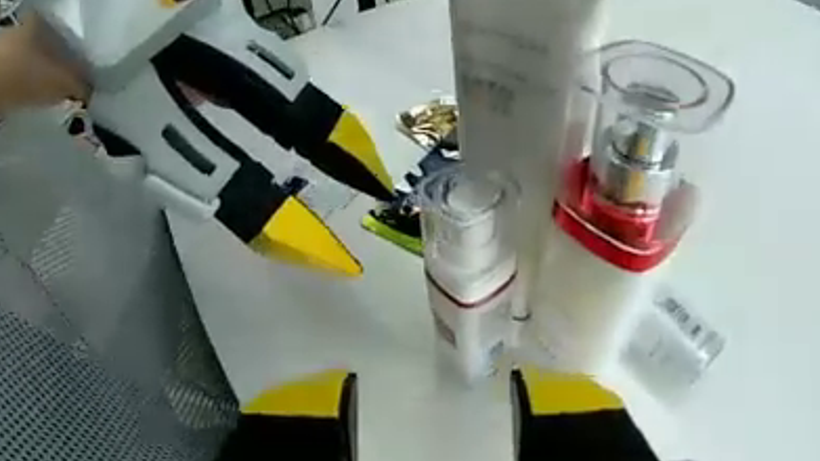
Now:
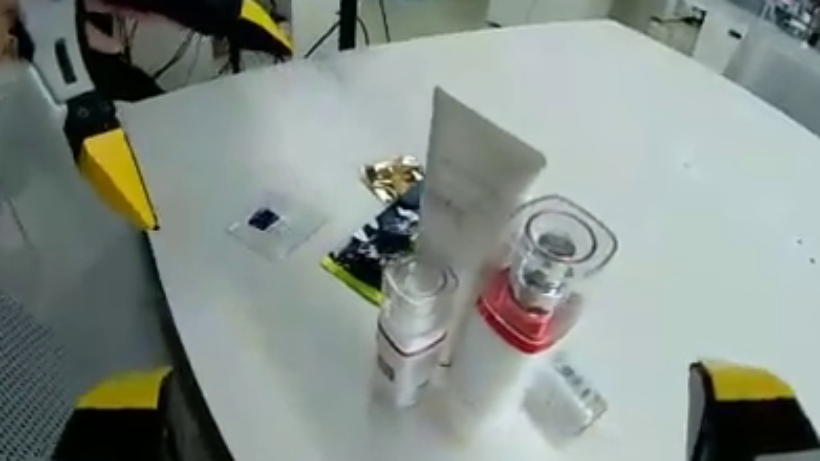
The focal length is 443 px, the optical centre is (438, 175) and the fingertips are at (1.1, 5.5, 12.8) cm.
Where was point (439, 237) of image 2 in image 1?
[486, 137]
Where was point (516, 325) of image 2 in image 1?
[614, 231]
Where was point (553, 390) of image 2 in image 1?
[658, 335]
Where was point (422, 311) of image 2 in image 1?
[478, 236]
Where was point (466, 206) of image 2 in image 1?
[514, 83]
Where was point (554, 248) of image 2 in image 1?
[652, 92]
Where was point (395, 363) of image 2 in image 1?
[454, 320]
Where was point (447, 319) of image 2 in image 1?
[515, 249]
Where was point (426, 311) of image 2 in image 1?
[484, 236]
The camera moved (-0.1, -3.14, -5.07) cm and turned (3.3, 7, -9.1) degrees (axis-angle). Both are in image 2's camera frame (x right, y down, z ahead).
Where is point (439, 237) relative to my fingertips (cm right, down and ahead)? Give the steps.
Same point in image 1: (486, 137)
Lens distortion: small
Without the rotation = (486, 137) rotated by (-3.3, -7, 9.1) degrees = (435, 166)
Disparity in y = 166 - 237 = -71 px
Pixels from centre = 166 - 175 = -9 px
Depth = (focal length * move down - pixels from centre * move ahead) / disparity = (443 * (-3.14) - (-9) * (-5.07)) / (-71) = (-1391.02 - 45.63) / (-71) = -1436.65 / (-71) = 20.2 cm
Right of the camera = (x - centre x) * depth / focal length = (439 - 438) * 20.2 / 443 = 0.0 cm
Down from the camera = (y - centre y) * depth / focal length = (237 - 175) * 20.2 / 443 = 2.8 cm
From the fingertips = (right, down, depth) - fingertips = (0.0, 2.8, 20.2) - (1.1, 5.5, 12.8) = (-1.1, -2.7, 7.4) cm
Is that point where the fingertips would close? no
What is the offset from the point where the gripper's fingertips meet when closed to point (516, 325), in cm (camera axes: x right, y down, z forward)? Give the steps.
Same point in image 1: (614, 231)
Lens distortion: too large to triangulate
Depth by eye ~ 16.7 cm
Right of the camera ~ 3.1 cm
Down from the camera ~ 6.0 cm
From the fingertips = (right, down, depth) - fingertips = (3.1, 6.0, 16.7) - (1.1, 5.5, 12.8) = (2.0, 0.5, 3.9) cm
Is that point where the fingertips would close? no
